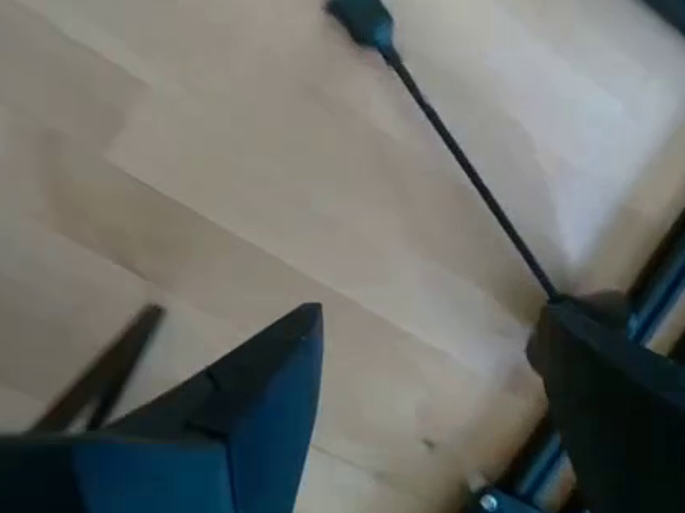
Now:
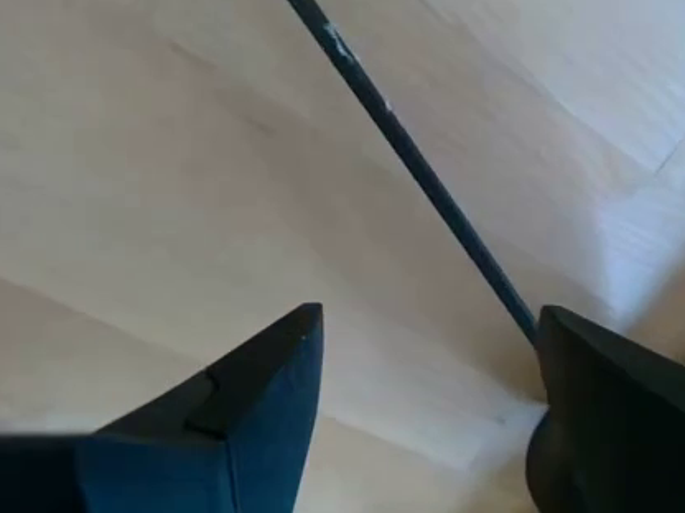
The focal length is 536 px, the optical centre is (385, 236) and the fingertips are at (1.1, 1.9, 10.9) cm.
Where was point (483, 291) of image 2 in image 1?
[495, 242]
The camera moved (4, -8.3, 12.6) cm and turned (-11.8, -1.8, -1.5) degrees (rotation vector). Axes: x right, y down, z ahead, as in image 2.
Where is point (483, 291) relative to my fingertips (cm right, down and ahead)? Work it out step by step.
Match in image 1: (495, 242)
Lens distortion: small
Without the rotation = (495, 242) rotated by (11.8, 1.8, 1.5) degrees = (516, 133)
Disparity in y = 133 - 291 = -158 px
Pixels from centre = 133 - 236 = -103 px
Depth = (focal length * move down - pixels from centre * move ahead) / disparity = (536 * (-8.3) - (-103) * 12.6) / (-158) = (-4448.8 - (-1297.8)) / (-158) = -3151 / (-158) = 19.9 cm
Right of the camera = (x - centre x) * depth / focal length = (483 - 385) * 19.9 / 536 = 3.6 cm
Down from the camera = (y - centre y) * depth / focal length = (291 - 236) * 19.9 / 536 = 2.0 cm
Offset = (right, down, depth) - fingertips = (3.6, 2.0, 19.9) - (1.1, 1.9, 10.9) = (2.5, 0.1, 9.0) cm
If I closed now, would that point be between the fingertips? no
